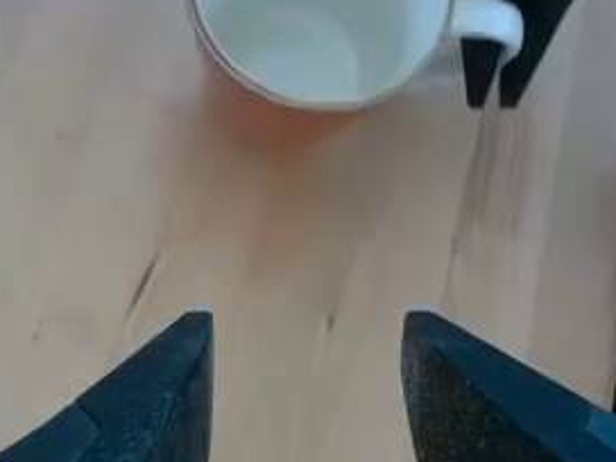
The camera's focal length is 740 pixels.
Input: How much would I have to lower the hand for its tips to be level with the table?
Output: I'd estimate 23.1 cm.
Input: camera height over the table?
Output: It's 33.9 cm up.
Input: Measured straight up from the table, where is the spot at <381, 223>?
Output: Its height is 0.0 cm.
